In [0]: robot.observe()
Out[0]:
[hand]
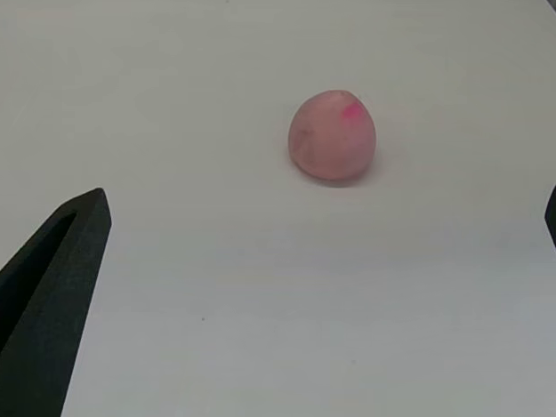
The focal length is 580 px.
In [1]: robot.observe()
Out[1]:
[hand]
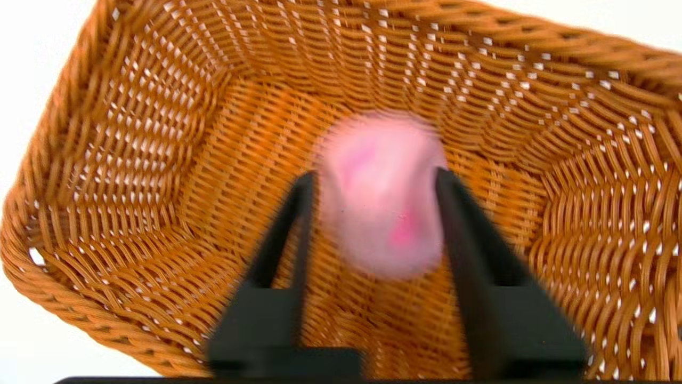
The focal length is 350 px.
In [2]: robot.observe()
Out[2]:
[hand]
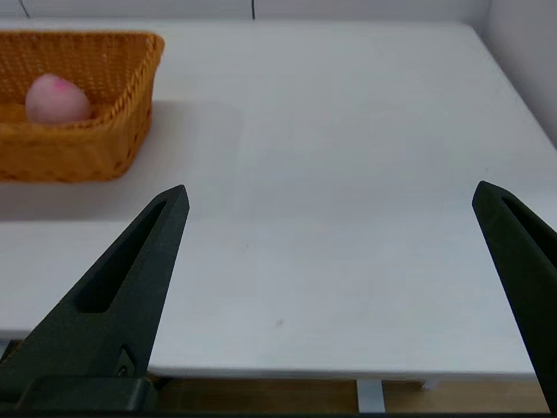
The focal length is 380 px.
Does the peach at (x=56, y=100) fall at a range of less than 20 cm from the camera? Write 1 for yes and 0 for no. 0
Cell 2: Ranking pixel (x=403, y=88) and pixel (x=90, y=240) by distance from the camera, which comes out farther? pixel (x=403, y=88)
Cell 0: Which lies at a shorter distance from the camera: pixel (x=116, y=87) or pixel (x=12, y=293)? pixel (x=12, y=293)
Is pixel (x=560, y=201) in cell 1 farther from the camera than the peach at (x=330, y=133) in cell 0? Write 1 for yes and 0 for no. 0
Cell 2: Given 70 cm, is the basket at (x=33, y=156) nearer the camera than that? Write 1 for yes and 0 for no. 1
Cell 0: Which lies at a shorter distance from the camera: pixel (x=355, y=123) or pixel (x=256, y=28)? pixel (x=355, y=123)
